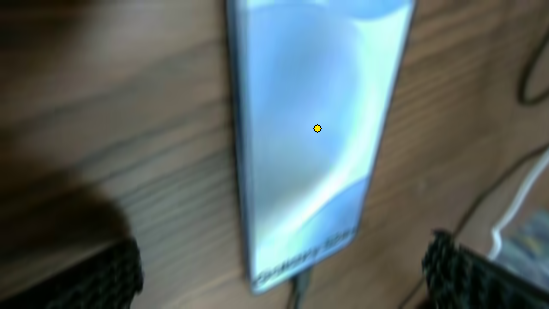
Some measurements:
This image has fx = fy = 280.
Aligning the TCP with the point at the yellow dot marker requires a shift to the right.
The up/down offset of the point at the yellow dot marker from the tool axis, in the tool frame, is 3.2 centimetres up.
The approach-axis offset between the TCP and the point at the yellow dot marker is 3.5 centimetres.
